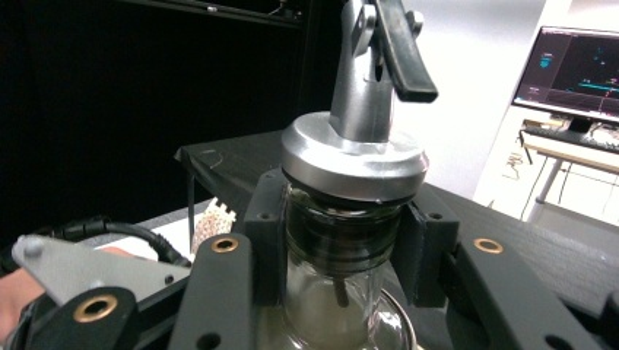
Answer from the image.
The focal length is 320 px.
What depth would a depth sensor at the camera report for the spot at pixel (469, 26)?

Approx. 1.50 m

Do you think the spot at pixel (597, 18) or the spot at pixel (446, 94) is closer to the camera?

The spot at pixel (446, 94)

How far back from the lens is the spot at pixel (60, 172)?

Approx. 1.11 m

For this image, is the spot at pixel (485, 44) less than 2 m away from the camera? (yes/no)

Yes

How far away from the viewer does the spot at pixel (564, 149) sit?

Approx. 1.23 m

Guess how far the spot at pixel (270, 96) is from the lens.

Approx. 1.63 m

